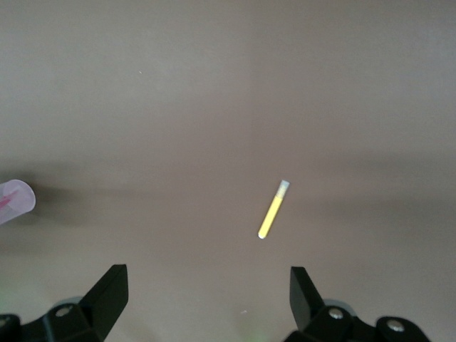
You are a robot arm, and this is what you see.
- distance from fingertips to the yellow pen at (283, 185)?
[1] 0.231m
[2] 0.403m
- 2
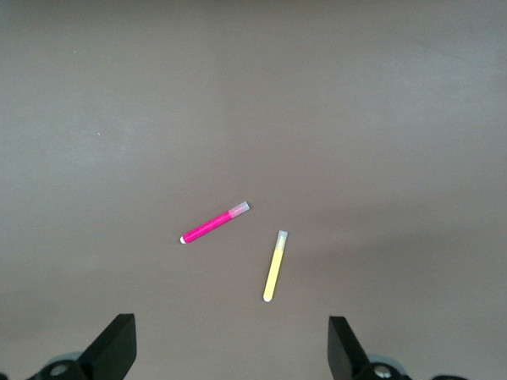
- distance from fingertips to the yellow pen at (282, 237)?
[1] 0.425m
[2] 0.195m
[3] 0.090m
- 1
